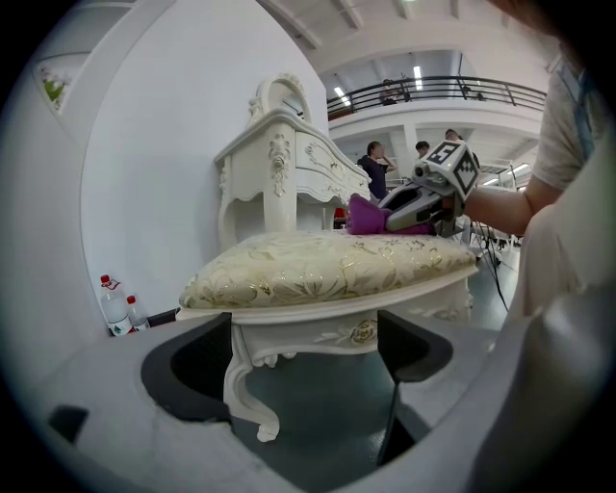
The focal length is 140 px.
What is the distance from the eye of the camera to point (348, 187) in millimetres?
742

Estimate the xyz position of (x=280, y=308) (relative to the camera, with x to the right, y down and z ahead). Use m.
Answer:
(-0.020, 0.047, 0.098)

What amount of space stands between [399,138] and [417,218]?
148.13 inches

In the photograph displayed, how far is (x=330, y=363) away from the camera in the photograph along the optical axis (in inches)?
15.46

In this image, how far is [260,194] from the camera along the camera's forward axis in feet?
1.44

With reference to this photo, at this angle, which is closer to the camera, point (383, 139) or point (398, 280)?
point (398, 280)

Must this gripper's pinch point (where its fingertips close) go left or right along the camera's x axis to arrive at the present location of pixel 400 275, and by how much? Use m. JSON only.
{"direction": "right", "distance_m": 0.071}

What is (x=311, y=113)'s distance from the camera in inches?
39.37

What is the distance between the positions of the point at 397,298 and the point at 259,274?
0.12m

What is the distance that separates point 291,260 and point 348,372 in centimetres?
48.4

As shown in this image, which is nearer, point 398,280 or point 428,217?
point 398,280

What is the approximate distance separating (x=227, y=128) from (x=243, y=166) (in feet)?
1.21

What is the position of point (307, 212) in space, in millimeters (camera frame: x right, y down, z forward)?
(-7, -248, 1141)

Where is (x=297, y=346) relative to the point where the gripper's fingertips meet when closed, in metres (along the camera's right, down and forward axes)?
(-0.017, 0.038, 0.003)

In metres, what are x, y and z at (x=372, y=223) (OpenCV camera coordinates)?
(0.098, -0.030, 0.208)

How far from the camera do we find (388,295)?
112 millimetres

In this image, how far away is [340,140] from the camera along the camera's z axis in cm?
299.4

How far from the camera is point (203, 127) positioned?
0.47m

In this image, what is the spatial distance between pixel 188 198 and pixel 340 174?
683 millimetres

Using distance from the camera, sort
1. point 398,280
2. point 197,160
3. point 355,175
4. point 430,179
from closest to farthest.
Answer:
point 398,280
point 430,179
point 197,160
point 355,175

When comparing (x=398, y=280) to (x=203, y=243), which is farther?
(x=203, y=243)

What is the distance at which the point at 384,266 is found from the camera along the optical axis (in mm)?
112

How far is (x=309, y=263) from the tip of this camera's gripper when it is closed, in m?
0.04

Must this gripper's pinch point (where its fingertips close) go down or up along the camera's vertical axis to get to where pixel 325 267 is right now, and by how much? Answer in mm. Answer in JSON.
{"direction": "up", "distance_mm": 35}

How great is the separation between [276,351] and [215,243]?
25.72 inches

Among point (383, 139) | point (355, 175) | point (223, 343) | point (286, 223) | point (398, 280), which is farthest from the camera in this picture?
point (383, 139)

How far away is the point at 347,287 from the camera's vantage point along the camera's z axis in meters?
0.10
